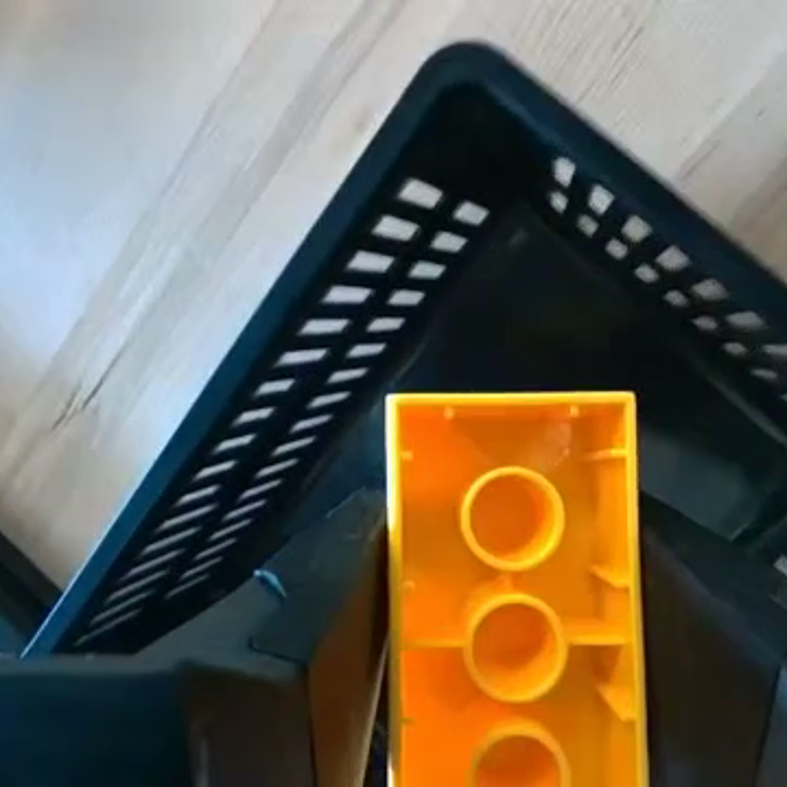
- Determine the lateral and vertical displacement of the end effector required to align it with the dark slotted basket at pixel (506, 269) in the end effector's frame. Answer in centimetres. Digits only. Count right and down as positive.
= (0.4, -3.0)
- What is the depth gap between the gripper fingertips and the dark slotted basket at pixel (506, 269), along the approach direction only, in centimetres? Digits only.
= 5.4
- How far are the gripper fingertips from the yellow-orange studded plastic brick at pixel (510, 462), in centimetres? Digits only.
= 1.9
